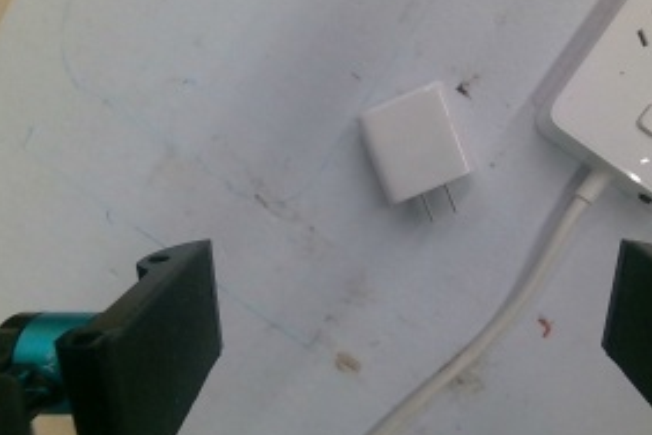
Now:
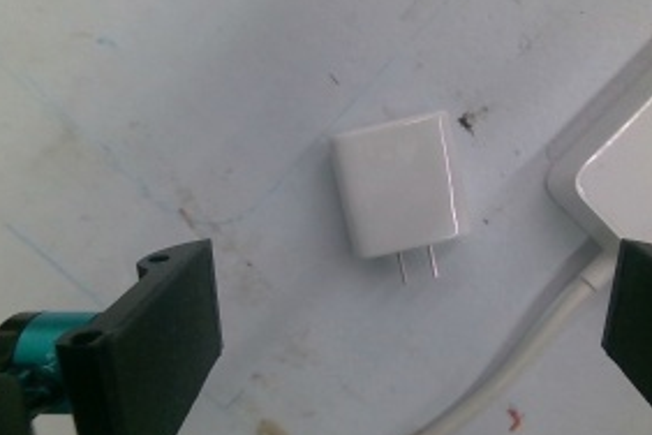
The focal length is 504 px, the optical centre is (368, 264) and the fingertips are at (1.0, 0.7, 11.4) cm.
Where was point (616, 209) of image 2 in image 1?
[589, 131]
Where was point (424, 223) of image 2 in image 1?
[437, 169]
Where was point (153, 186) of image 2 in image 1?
[234, 180]
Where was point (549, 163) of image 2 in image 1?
[535, 109]
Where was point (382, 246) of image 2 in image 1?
[407, 193]
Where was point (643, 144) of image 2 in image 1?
[601, 75]
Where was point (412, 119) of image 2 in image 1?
[416, 91]
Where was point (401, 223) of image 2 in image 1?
[419, 171]
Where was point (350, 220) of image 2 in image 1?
[381, 179]
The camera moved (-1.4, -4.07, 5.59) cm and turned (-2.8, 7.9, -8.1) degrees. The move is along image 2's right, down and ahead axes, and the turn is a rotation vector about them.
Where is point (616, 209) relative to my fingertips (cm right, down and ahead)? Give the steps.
Same point in image 1: (589, 131)
Lens distortion: small
Without the rotation = (589, 131) rotated by (2.8, -7.9, 8.1) degrees = (530, 139)
Shift in x = 530 - 616 = -86 px
Pixels from centre = 530 - 368 = 162 px
Depth = (focal length * move right - pixels from centre * move ahead) / shift = (504 * (-1.4) - 162 * 5.59) / (-86) = (-705.6 - 905.58) / (-86) = -1611.18 / (-86) = 18.7 cm
Right of the camera = (x - centre x) * depth / focal length = (616 - 368) * 18.7 / 504 = 9.2 cm
Down from the camera = (y - centre y) * depth / focal length = (209 - 264) * 18.7 / 504 = -2.0 cm
Offset = (right, down, depth) - fingertips = (9.2, -2.0, 18.7) - (1.0, 0.7, 11.4) = (8.2, -2.7, 7.3) cm
Between the fingers? no
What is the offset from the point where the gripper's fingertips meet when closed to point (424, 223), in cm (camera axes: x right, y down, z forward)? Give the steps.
Same point in image 1: (437, 169)
Lens distortion: small
Without the rotation = (437, 169) rotated by (2.8, -7.9, 8.1) degrees = (382, 150)
Shift in y = 150 - 223 = -73 px
Pixels from centre = 150 - 264 = -114 px
Depth = (focal length * move down - pixels from centre * move ahead) / shift = (504 * (-4.07) - (-114) * 5.59) / (-73) = (-2051.28 - (-637.26)) / (-73) = -1414.02 / (-73) = 19.4 cm
Right of the camera = (x - centre x) * depth / focal length = (424 - 368) * 19.4 / 504 = 2.2 cm
Down from the camera = (y - centre y) * depth / focal length = (223 - 264) * 19.4 / 504 = -1.6 cm
Offset = (right, down, depth) - fingertips = (2.2, -1.6, 19.4) - (1.0, 0.7, 11.4) = (1.2, -2.3, 8.0) cm
Between the fingers? no
